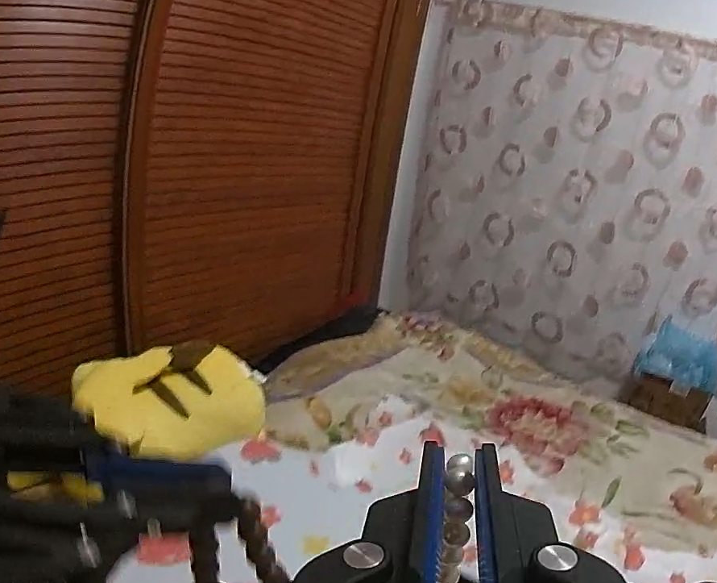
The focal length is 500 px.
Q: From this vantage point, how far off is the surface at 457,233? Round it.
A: Approximately 234 centimeters.
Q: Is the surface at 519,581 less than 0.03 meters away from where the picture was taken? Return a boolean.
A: False
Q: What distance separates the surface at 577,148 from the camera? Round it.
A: Approximately 191 centimeters.
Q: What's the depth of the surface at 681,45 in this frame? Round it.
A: Approximately 154 centimeters.
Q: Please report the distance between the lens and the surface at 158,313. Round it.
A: Approximately 101 centimeters.
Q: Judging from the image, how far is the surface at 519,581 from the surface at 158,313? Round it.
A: Approximately 105 centimeters.
